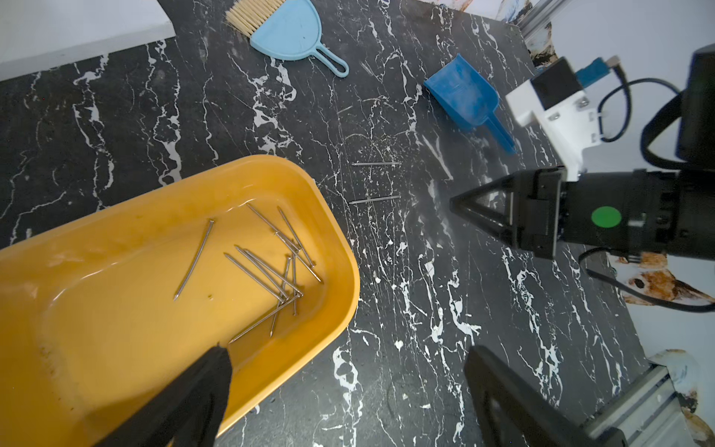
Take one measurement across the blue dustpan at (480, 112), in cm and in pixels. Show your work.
Actual span ≈ 18.1 cm
Edge pixels: (442, 68), (515, 152)
Apparent span = √((515 − 442)² + (152 − 68)²) = 111 px
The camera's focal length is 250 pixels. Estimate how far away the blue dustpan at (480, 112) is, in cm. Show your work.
Distance from the camera = focal length × actual span ÷ apparent span = 250 × 18.1 ÷ 111 = 40.8 cm
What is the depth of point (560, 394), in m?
0.358
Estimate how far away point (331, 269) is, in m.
0.265
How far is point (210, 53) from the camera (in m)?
0.294
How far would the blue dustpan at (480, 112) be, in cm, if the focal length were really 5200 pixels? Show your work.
Distance from the camera = focal length × actual span ÷ apparent span = 5200 × 18.1 ÷ 111 = 847.9 cm
